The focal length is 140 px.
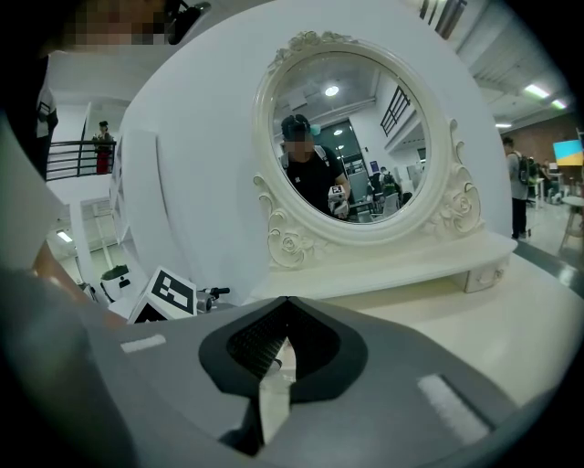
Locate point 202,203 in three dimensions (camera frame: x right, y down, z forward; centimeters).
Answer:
(-39.3, -12.0, 55.7)

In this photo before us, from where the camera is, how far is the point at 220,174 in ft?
1.574

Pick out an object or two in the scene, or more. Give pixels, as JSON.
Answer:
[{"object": "oval mirror", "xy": [351, 137]}]

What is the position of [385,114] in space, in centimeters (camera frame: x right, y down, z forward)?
(27.6, -33.1, 27.8)

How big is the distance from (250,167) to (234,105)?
0.266 meters

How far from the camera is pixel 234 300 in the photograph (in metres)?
0.629

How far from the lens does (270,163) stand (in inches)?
15.11

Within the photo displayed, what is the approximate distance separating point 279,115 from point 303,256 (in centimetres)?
45.4

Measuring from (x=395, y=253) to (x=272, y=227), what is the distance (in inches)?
14.22

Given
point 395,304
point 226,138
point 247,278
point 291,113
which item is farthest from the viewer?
point 247,278

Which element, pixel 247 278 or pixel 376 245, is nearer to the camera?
pixel 376 245

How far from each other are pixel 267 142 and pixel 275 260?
37.5cm

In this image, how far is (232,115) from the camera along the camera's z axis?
15.77 inches

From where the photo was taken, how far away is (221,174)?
1.568 ft

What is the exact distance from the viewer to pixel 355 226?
1.129 feet

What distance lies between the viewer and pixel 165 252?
2.236ft

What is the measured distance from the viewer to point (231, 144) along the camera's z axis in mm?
431

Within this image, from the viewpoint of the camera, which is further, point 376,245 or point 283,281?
point 283,281
